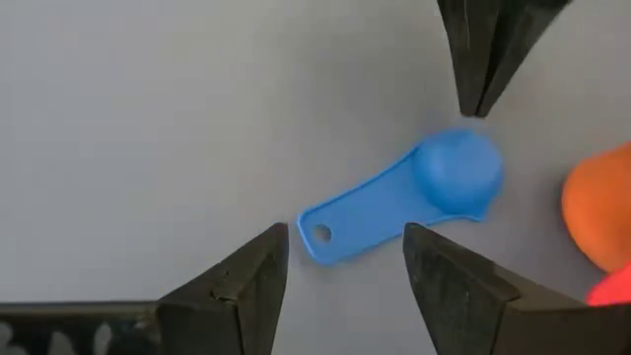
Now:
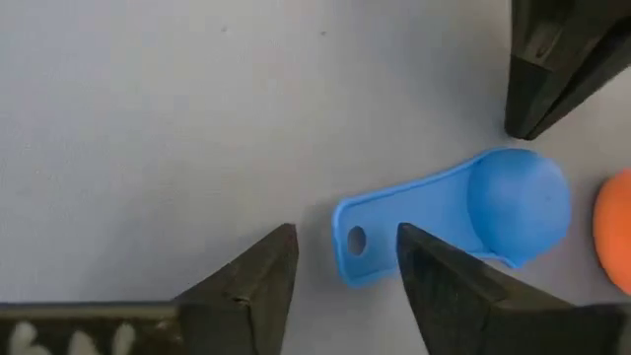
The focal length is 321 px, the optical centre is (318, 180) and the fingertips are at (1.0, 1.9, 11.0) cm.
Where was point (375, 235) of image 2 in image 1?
[339, 227]
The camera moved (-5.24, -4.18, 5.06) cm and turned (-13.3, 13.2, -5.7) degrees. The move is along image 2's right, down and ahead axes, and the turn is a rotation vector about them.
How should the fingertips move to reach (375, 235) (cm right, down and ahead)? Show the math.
Match in image 1: (339, 227)
Lens distortion: small
Without the rotation = (339, 227) rotated by (13.3, -13.2, 5.7) degrees = (263, 150)
Parallax in x = 263 - 375 = -112 px
Pixels from centre = 263 - 318 = -55 px
Depth = (focal length * move right - pixels from centre * move ahead) / parallax = (321 * (-5.24) - (-55) * 5.06) / (-112) = (-1682.04 - (-278.3)) / (-112) = -1403.74 / (-112) = 12.5 cm
Right of the camera = (x - centre x) * depth / focal length = (375 - 318) * 12.5 / 321 = 2.2 cm
Down from the camera = (y - centre y) * depth / focal length = (235 - 180) * 12.5 / 321 = 2.1 cm
From the fingertips = (right, down, depth) - fingertips = (2.2, 2.1, 12.5) - (1.0, 1.9, 11.0) = (1.2, 0.2, 1.5) cm
If I closed now, would that point be between the fingertips? maybe
